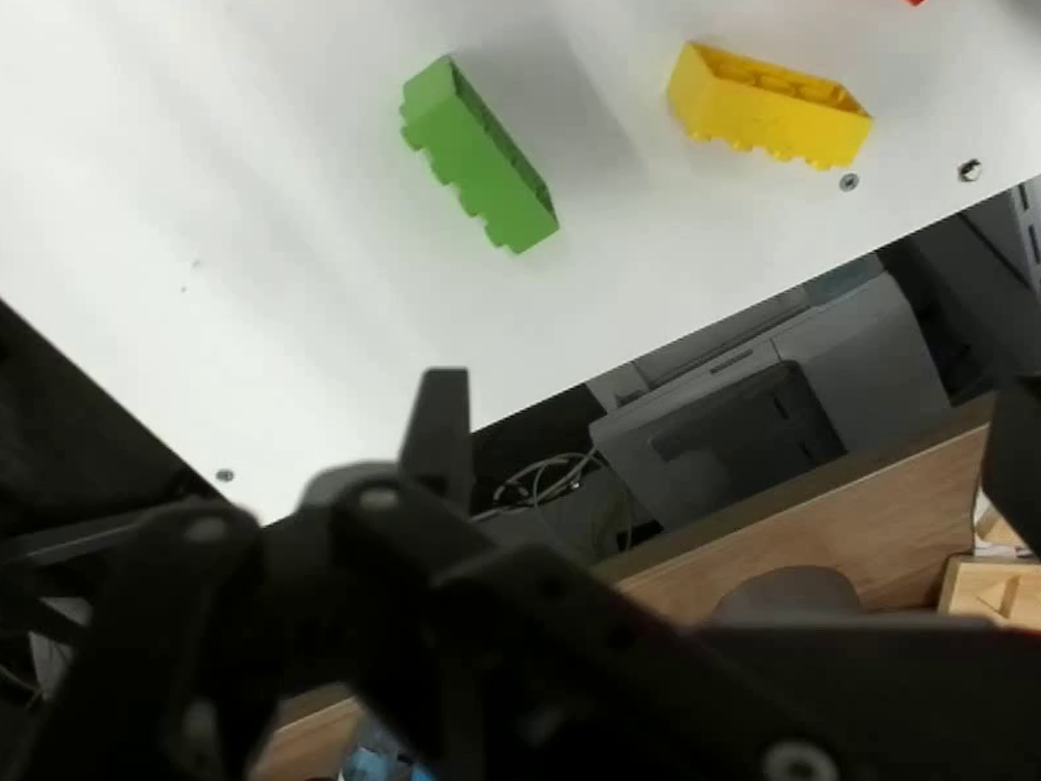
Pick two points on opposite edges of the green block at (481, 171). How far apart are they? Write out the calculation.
Actual size ≈ 6.9 cm
Edge pixels: (413, 77), (535, 245)
Size in the image = √((535 − 413)² + (245 − 77)²) = 208 px
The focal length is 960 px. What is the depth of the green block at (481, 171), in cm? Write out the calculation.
Distance from the camera = focal length × actual size ÷ size in the image = 960 × 6.9 ÷ 208 = 31.8 cm
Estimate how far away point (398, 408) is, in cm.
42.2
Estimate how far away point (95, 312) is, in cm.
36.6
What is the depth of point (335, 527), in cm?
11.0
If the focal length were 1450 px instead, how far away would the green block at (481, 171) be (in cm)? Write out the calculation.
Distance from the camera = focal length × actual size ÷ size in the image = 1450 × 6.9 ÷ 208 = 48.1 cm
